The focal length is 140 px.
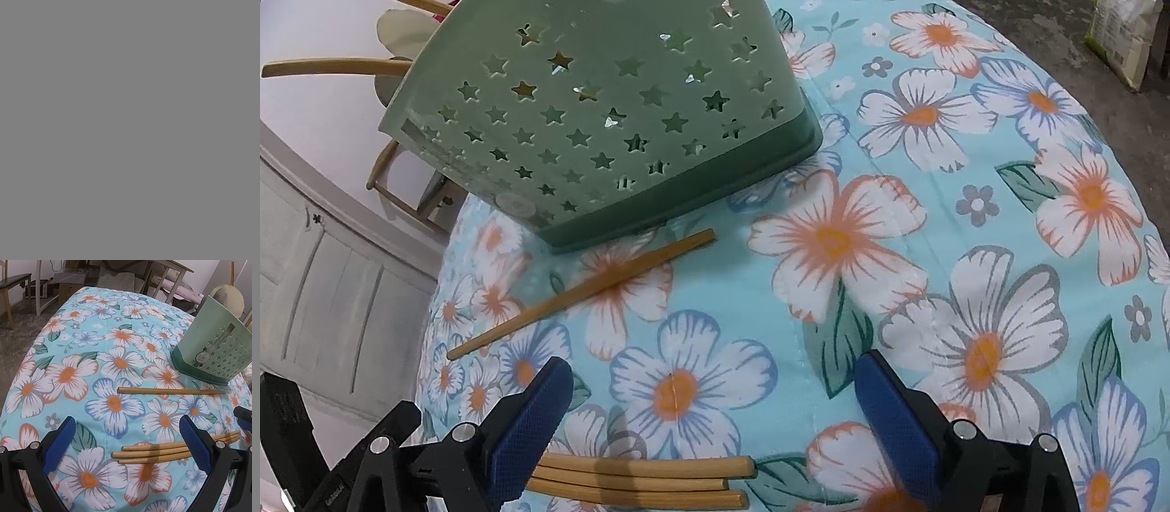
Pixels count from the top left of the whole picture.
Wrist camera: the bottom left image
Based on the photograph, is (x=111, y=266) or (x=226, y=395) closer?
(x=226, y=395)

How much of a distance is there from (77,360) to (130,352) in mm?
77

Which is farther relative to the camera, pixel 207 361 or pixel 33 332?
pixel 33 332

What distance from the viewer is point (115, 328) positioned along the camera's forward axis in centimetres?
23.5

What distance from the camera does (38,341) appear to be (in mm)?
180

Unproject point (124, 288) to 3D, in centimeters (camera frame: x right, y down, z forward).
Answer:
(-1.9, -103.1, 115.6)

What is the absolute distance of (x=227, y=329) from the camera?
14.6 cm

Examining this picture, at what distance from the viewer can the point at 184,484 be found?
11.9cm

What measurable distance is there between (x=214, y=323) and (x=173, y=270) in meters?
2.013

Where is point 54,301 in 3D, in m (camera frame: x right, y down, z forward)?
(-0.806, -0.943, 1.151)

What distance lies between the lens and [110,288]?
1082 mm

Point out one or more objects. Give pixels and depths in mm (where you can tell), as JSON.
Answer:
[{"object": "green star-holed utensil holder", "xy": [215, 350], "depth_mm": 184}, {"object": "single chopstick", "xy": [171, 391], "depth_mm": 185}, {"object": "blue floral cloth", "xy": [94, 350], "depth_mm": 182}, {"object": "chair", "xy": [1, 285]}, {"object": "desk", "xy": [105, 263]}]

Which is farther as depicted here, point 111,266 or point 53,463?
point 111,266

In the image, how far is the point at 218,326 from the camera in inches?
5.86

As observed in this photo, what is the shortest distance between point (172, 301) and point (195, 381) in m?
1.790

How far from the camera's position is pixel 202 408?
19.2cm

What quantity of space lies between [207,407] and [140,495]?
0.174 meters

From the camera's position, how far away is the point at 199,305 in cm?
168.5
